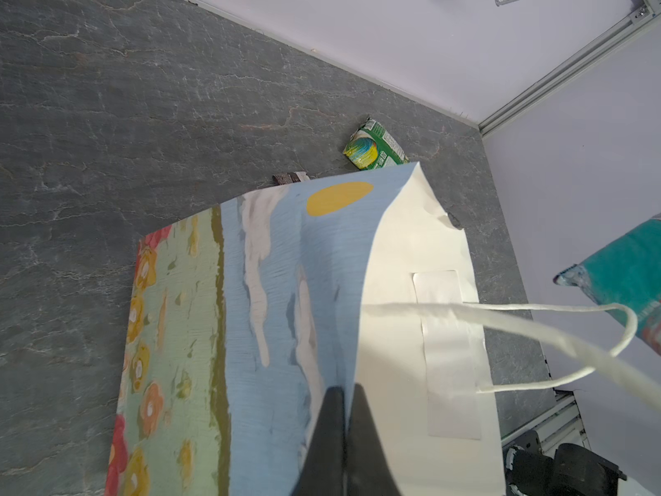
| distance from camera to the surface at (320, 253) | 10 cm |
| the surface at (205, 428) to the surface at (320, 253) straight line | 11 cm |
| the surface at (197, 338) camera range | 16 cm |
